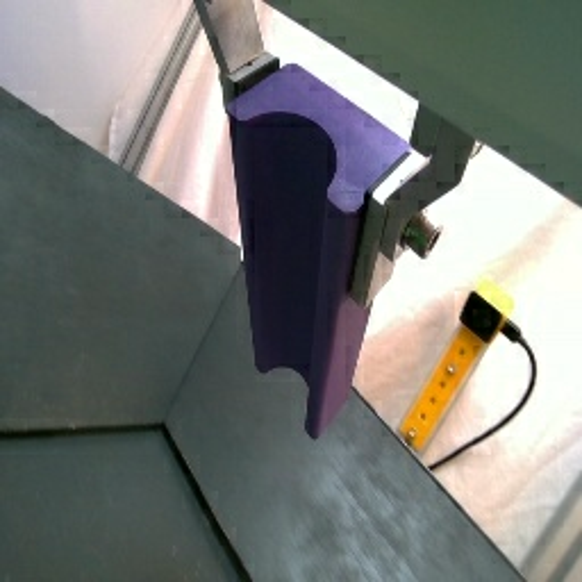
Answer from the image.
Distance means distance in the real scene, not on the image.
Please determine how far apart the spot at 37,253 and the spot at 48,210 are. Straight line: 3.2cm.
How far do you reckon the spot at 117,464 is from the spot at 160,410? Roughly 7.7cm in a straight line.
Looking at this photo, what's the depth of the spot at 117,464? Estimated at 32.9cm.
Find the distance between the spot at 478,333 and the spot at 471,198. It comes to 17.0cm.
